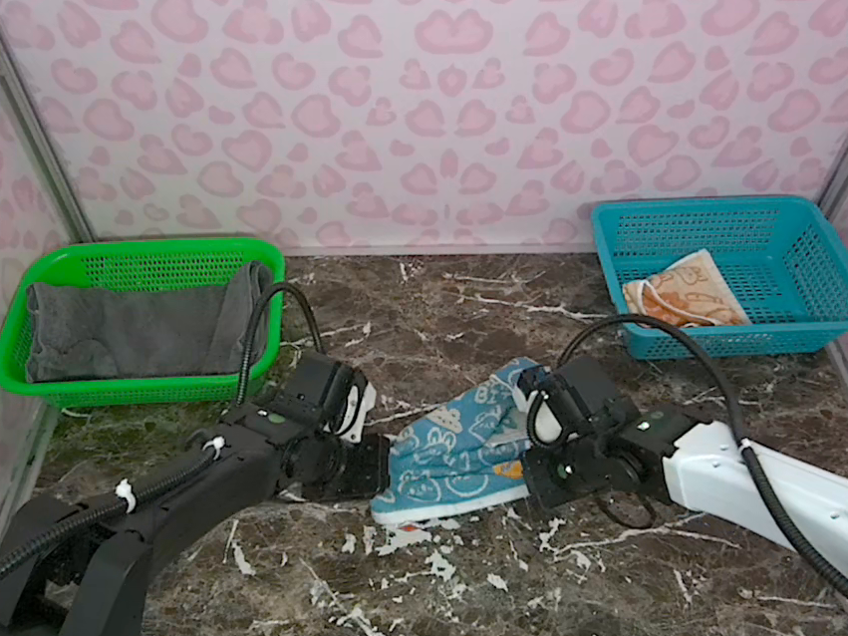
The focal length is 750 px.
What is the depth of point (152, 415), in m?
1.036
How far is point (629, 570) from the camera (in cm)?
89.3
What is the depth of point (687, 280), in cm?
115.9
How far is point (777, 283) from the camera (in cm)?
118.1
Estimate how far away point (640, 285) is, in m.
1.010
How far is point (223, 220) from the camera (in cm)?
122.6
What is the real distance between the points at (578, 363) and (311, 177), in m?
0.613
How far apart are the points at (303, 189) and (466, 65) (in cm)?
32.6
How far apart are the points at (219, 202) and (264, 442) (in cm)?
64.6
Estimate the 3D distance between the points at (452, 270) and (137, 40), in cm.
56.5
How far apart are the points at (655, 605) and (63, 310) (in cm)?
84.8
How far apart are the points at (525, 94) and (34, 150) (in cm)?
70.6
